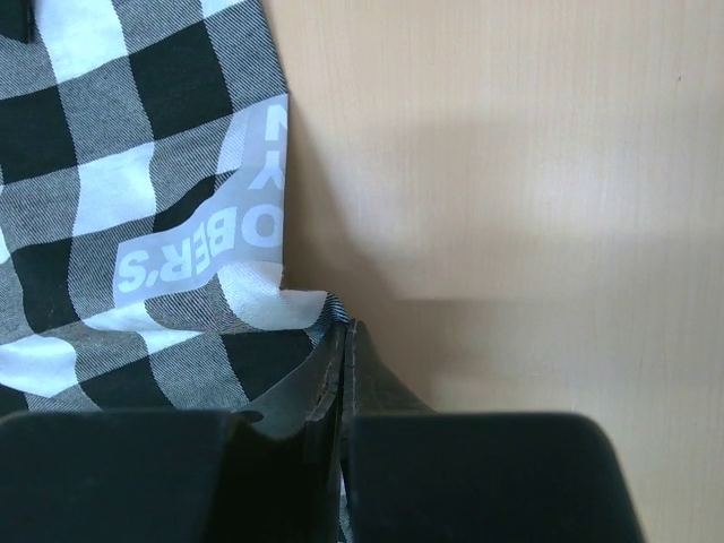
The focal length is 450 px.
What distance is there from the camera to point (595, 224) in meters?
0.15

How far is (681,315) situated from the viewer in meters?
0.15

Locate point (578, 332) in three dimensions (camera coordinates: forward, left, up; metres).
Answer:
(0.159, -0.077, -0.020)

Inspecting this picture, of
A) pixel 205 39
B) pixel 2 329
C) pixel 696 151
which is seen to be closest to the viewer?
pixel 696 151

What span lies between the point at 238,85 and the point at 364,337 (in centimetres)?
11.0

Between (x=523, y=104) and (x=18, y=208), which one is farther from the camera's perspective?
(x=18, y=208)

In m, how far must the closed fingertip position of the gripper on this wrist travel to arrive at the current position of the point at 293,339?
0.03

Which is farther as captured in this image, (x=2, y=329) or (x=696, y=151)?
(x=2, y=329)

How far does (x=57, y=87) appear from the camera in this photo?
0.19 metres

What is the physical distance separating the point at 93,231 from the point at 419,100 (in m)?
0.14

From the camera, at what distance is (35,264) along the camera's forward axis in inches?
7.28

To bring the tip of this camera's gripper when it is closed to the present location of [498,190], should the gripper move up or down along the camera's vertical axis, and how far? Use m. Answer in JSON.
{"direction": "up", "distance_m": 0.049}

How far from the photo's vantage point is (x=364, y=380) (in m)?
0.09

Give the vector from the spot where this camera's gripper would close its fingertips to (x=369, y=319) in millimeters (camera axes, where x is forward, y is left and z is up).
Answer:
(27, -7, 2)

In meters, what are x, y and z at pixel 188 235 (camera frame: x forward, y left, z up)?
(0.165, 0.065, 0.014)

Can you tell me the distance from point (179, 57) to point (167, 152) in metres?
0.04

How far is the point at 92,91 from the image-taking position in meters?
0.18

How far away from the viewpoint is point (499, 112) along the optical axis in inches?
6.05

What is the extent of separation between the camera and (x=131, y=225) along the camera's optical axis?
0.18m

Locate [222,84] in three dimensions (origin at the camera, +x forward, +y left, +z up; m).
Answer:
(0.169, 0.054, 0.073)

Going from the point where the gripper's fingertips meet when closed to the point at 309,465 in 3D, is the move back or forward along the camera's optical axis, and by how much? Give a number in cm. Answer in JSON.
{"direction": "back", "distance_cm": 9.6}

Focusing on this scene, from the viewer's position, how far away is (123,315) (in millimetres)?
169

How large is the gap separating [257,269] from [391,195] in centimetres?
5.9

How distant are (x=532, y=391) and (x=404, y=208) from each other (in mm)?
83

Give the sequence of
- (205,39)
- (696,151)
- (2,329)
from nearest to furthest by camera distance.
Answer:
1. (696,151)
2. (205,39)
3. (2,329)

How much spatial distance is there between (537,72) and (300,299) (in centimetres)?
11.0
